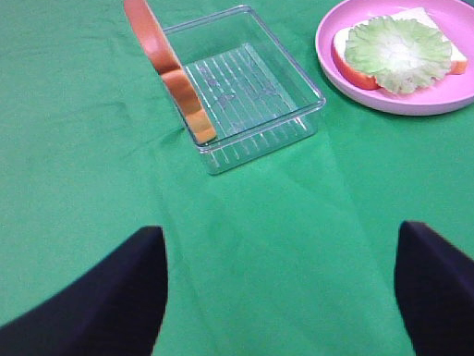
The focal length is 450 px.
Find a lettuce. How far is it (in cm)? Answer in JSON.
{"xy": [403, 52], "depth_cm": 51.0}
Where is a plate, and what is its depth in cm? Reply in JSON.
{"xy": [472, 31], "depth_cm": 54.7}
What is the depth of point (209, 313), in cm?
35.8
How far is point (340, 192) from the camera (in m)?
0.42
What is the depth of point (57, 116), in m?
0.51
